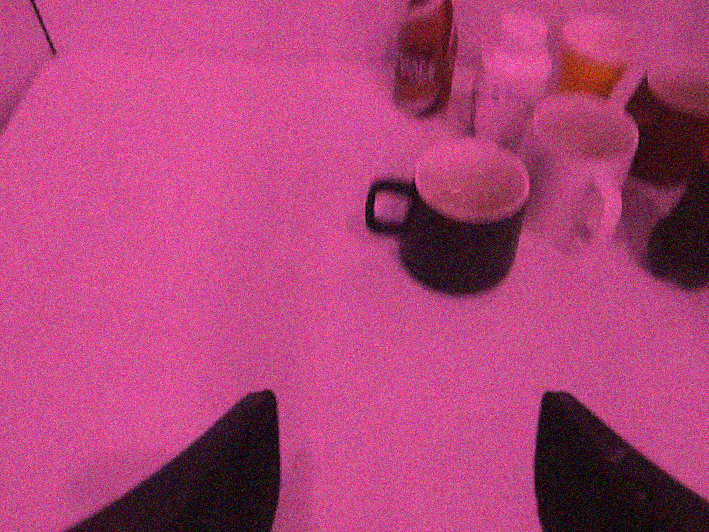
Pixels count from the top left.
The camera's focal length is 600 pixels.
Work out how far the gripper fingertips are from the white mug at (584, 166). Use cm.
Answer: About 35.9 centimetres.
